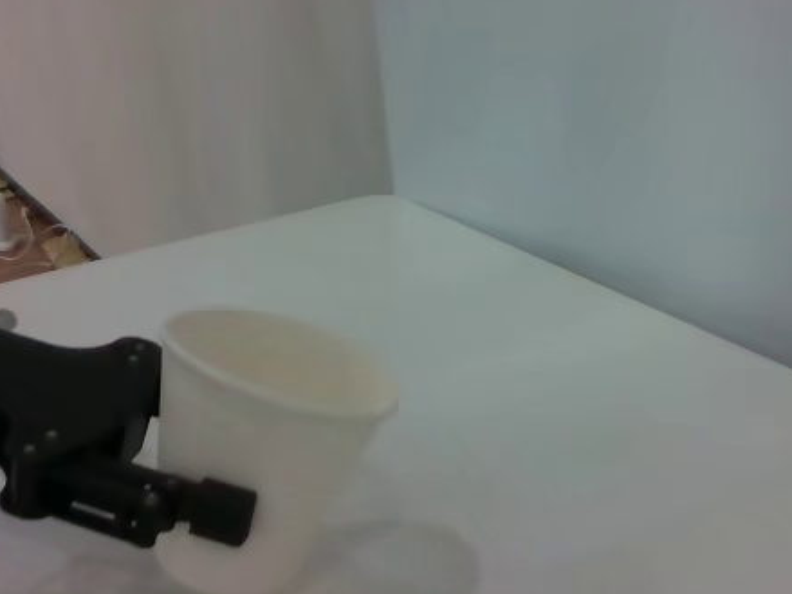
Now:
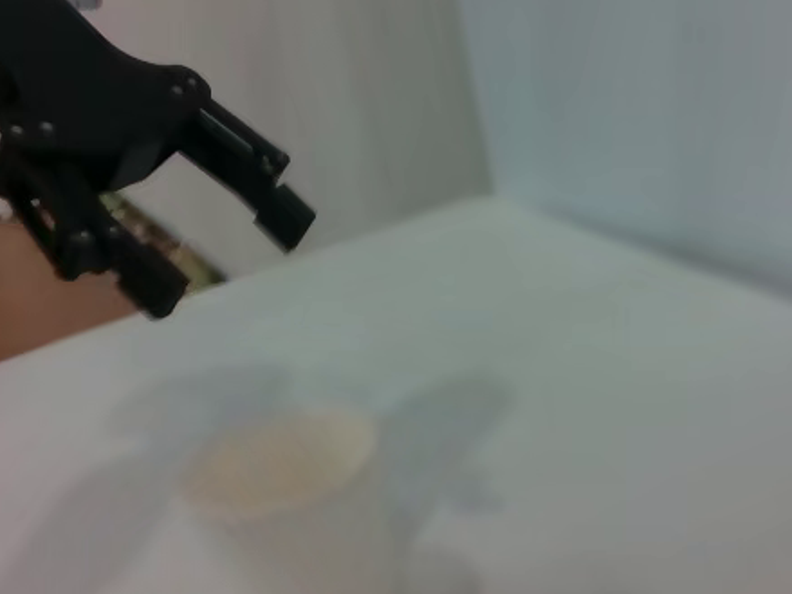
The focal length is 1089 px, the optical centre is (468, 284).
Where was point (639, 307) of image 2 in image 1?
[526, 315]
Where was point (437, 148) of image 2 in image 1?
[341, 149]
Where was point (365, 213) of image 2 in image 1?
[261, 210]
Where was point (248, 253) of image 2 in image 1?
[135, 242]
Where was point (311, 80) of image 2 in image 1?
[219, 68]
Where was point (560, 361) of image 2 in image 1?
[442, 360]
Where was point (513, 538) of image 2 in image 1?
[376, 526]
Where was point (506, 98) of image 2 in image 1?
[414, 99]
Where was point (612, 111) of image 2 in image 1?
[518, 120]
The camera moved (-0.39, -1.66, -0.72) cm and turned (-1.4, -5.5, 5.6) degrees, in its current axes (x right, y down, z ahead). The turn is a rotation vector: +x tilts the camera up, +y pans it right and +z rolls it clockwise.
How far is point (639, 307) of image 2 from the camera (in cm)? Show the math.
In image 1: (526, 315)
Lens distortion: small
Without the rotation = (526, 315) rotated by (1.4, 5.5, -5.6) degrees = (633, 278)
Parallax in y = 278 - 307 = -29 px
Pixels from centre = 278 - 284 = -6 px
Depth = (focal length * move down - pixels from centre * move ahead) / parallax = (1089 * (-1.66) - (-6) * (-0.72)) / (-29) = (-1807.74 - 4.32) / (-29) = -1812.06 / (-29) = 62.5 cm
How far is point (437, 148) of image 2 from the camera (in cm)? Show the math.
In image 1: (341, 149)
Lens distortion: small
Without the rotation = (341, 149) rotated by (1.4, 5.5, -5.6) degrees = (432, 131)
Parallax in y = 131 - 148 = -17 px
Pixels from centre = 131 - 284 = -153 px
Depth = (focal length * move down - pixels from centre * move ahead) / parallax = (1089 * (-1.66) - (-153) * (-0.72)) / (-17) = (-1807.74 - 110.16) / (-17) = -1917.9 / (-17) = 112.8 cm
